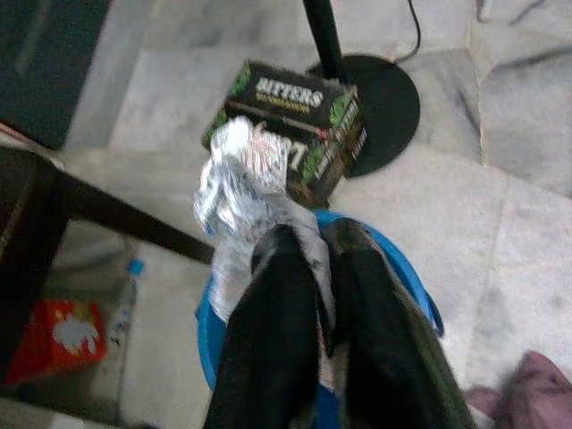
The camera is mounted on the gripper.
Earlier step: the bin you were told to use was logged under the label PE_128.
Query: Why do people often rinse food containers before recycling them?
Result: Rinsing removes leftover food that could smell, attract pests or contaminate other recyclables.
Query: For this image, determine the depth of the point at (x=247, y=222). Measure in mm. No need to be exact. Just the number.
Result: 111
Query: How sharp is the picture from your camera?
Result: Somewhat blurry
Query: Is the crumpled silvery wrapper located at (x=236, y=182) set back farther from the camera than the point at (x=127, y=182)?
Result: no
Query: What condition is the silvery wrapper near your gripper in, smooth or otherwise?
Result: Crumpled
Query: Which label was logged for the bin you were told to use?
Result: PE_128
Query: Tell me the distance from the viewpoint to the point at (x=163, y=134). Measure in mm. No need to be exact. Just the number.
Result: 816
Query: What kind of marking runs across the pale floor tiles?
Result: Grey marble-like veining
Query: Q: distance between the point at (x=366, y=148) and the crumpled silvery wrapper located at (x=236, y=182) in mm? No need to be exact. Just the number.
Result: 597
